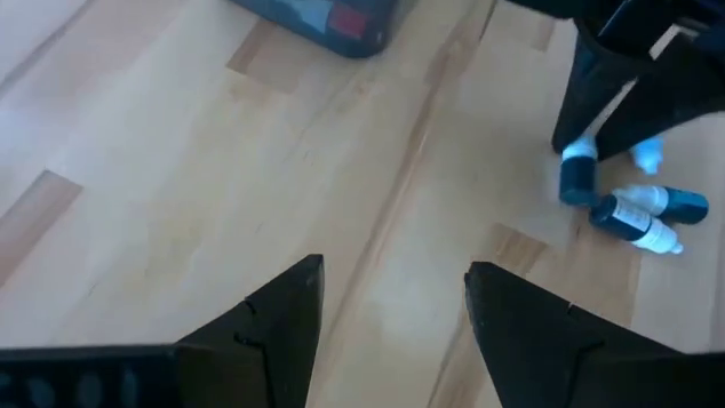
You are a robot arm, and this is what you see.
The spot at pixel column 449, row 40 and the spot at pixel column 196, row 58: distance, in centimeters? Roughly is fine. Around 18 cm.
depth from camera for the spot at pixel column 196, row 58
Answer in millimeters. Around 241 mm.
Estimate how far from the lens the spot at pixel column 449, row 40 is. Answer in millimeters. Around 285 mm.
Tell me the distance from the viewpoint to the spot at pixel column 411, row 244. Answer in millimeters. Around 215 mm.
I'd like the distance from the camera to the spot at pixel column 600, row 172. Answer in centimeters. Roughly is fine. Around 25 cm.
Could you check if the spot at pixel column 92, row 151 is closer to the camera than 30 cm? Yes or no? Yes.
